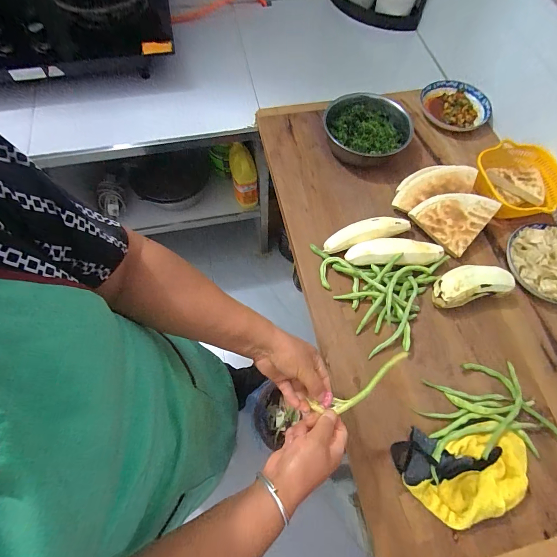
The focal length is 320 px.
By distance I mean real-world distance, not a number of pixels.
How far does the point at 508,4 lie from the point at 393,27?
1.039 ft

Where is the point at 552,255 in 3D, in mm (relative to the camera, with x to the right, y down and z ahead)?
(522, -43, 603)

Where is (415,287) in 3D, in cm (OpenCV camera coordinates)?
(25.9, 1.7, 59.7)

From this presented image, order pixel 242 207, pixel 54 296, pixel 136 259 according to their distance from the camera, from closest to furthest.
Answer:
1. pixel 54 296
2. pixel 136 259
3. pixel 242 207

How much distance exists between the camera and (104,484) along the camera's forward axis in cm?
21.2

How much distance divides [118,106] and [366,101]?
0.70m

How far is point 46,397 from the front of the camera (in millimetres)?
178

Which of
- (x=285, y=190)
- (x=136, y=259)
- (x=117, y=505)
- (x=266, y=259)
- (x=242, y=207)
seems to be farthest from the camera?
(x=266, y=259)

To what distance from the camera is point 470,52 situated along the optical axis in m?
1.07

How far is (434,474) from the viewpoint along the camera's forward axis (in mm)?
472

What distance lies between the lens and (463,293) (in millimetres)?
565

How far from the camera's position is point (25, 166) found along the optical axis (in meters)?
0.22

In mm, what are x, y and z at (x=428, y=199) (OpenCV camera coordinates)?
(304, -160, 640)

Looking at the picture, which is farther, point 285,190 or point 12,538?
point 285,190

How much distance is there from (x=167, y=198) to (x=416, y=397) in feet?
3.05

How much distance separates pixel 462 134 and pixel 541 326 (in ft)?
1.60

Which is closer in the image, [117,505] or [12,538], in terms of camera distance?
[12,538]

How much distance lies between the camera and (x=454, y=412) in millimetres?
522

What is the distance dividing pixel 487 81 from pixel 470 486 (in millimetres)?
1315

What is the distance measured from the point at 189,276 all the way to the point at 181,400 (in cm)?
14.5

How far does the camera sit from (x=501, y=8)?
36.51 inches

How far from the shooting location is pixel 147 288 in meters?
0.33
